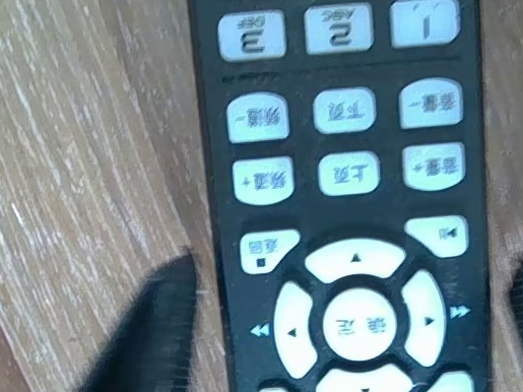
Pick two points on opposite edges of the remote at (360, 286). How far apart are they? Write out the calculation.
Actual size ≈ 4.4 cm
Edges: (220, 292), (487, 282)
Size in pixels = sqrt((487 - 220)^2 + (292 - 282)^2) = 267 px
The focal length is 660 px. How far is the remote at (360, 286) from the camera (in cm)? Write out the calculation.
Distance = focal length * actual size / size in pixels = 660 * 4.4 / 267 = 10.9 cm
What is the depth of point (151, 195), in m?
0.139
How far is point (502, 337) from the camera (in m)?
0.143
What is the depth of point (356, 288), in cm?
10.7
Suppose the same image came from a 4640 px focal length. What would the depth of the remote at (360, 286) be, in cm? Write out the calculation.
Distance = focal length * actual size / size in pixels = 4640 * 4.4 / 267 = 76.5 cm
